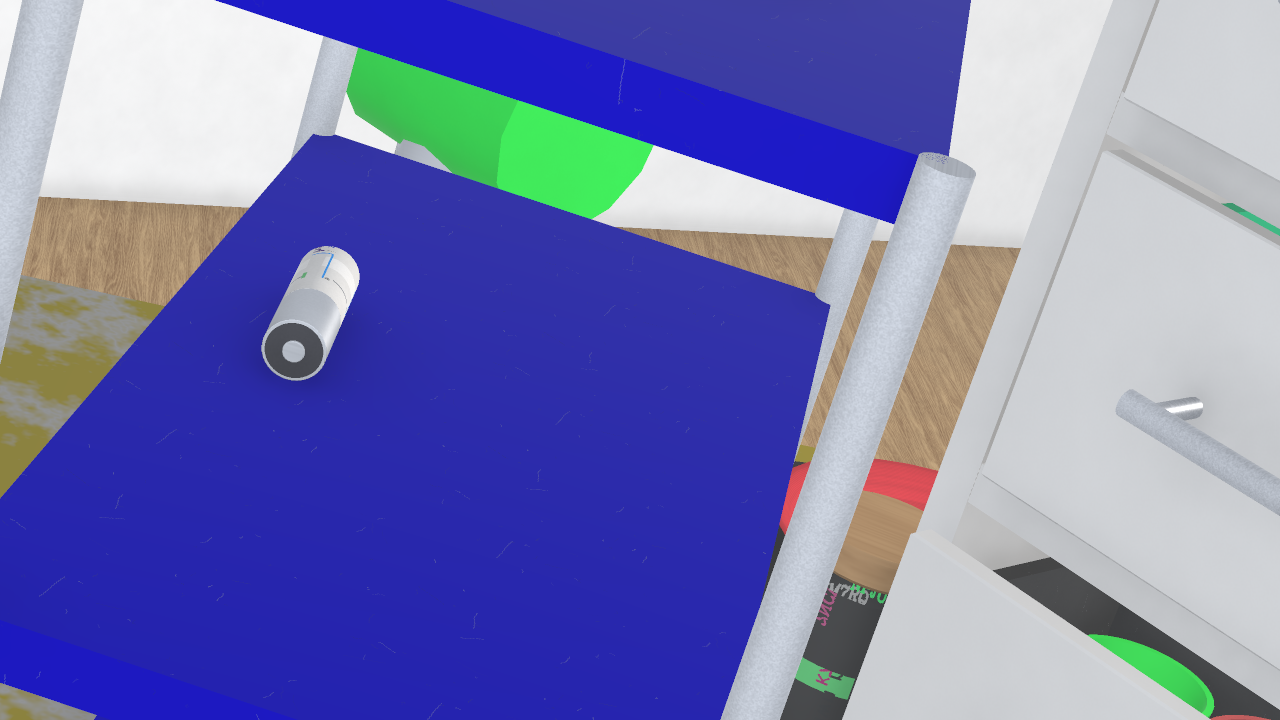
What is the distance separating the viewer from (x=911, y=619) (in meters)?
1.132

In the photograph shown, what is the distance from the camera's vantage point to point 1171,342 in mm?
1079

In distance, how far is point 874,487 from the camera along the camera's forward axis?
59.69 inches

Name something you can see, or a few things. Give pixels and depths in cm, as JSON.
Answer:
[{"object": "battery", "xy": [310, 313], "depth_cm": 95.0}]

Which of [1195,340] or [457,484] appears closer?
[457,484]

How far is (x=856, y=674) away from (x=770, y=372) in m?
0.207

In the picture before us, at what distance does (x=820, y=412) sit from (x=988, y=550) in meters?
2.679

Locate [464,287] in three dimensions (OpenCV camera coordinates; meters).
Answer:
(-0.063, -0.026, 1.064)

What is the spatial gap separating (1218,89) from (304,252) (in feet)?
1.082

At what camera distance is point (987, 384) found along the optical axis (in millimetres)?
1152

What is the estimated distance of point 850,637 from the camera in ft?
4.029

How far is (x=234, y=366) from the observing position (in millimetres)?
948

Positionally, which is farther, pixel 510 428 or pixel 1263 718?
pixel 1263 718

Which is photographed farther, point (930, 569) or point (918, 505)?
point (918, 505)

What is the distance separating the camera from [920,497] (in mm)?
1524

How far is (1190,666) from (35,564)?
0.591 metres

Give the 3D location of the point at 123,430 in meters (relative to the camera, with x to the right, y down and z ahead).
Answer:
(-0.154, 0.021, 0.885)

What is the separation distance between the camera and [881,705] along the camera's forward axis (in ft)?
3.758
